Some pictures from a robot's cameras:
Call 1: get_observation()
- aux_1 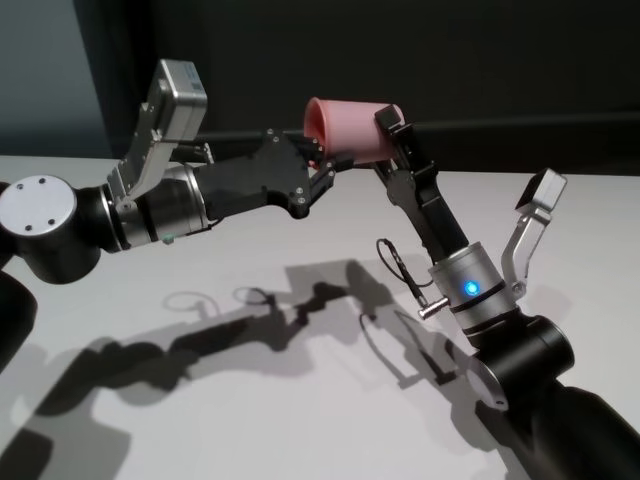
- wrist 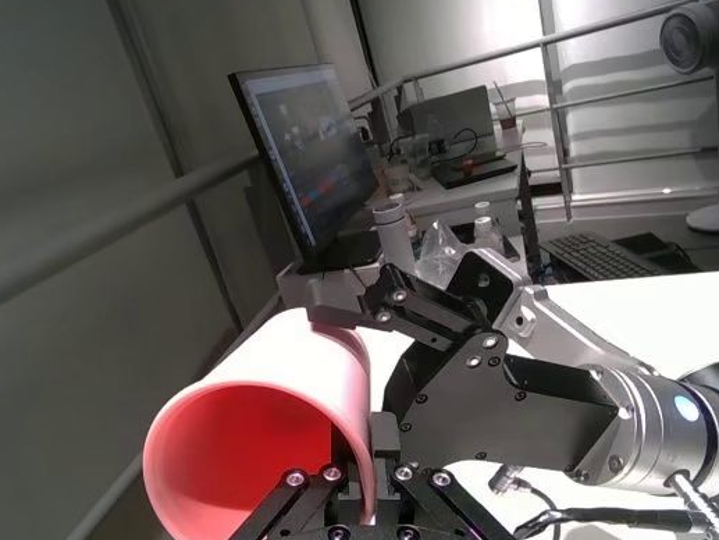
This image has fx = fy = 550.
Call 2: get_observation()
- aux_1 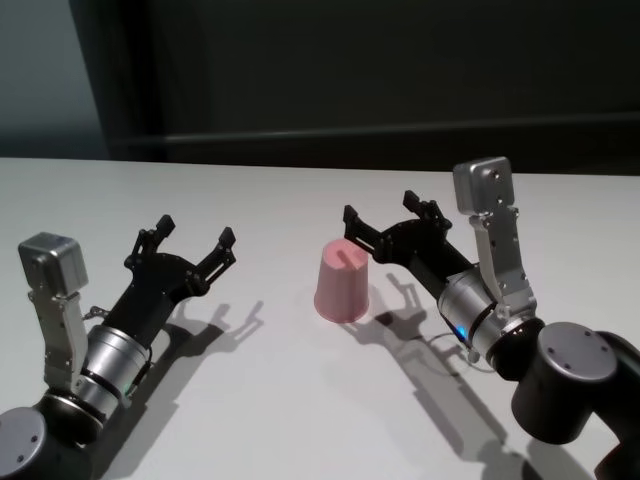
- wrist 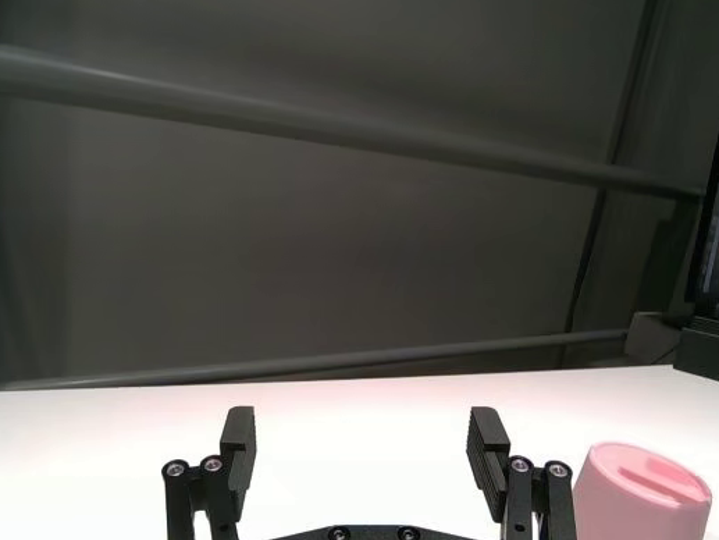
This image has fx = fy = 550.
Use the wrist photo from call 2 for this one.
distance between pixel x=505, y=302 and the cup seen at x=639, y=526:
1115 millimetres
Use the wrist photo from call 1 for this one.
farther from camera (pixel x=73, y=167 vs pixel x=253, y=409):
Pixel x=73, y=167
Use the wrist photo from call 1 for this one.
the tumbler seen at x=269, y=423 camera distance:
211 millimetres
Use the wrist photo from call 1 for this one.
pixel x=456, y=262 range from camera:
1141 millimetres
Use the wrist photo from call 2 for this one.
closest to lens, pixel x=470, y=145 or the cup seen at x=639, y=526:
The cup seen at x=639, y=526
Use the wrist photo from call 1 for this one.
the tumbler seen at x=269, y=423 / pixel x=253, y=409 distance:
8 millimetres
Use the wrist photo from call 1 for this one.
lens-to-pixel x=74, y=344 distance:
961 millimetres
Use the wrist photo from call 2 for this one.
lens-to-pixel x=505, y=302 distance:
1318 millimetres
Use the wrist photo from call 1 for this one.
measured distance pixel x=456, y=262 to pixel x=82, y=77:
862 millimetres
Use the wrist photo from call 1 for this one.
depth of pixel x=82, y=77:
1094 millimetres
